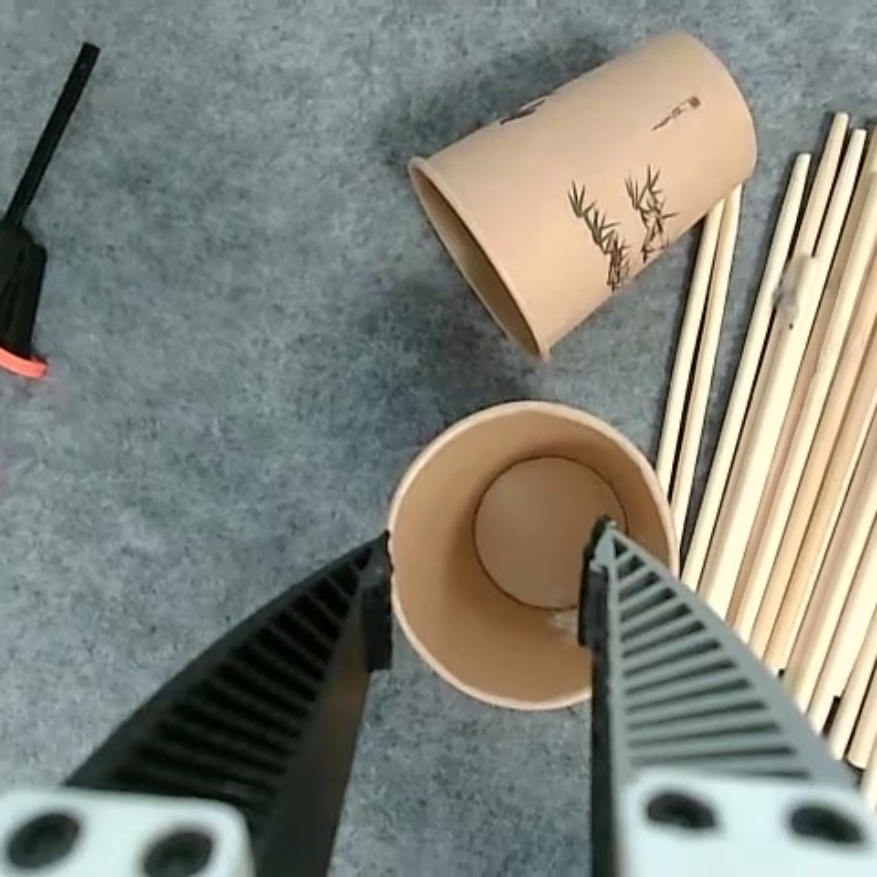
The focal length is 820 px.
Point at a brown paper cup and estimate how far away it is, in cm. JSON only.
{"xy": [554, 201], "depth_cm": 22.8}
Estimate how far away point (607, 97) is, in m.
0.24
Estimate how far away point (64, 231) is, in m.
0.33
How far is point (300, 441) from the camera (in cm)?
30.8
